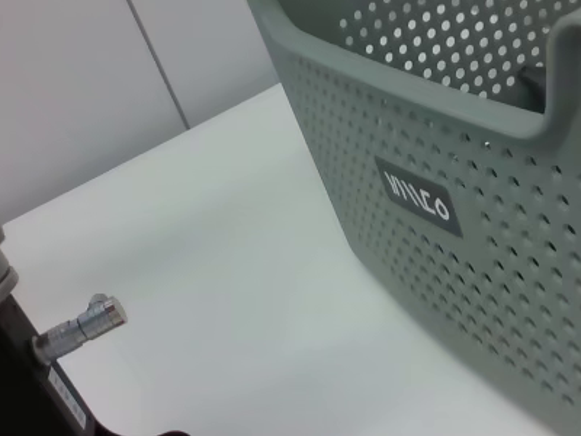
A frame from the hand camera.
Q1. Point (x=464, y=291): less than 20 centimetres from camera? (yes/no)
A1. no

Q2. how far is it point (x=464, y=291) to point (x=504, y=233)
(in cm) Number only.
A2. 5.9

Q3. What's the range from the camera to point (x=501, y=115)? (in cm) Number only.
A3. 24.5

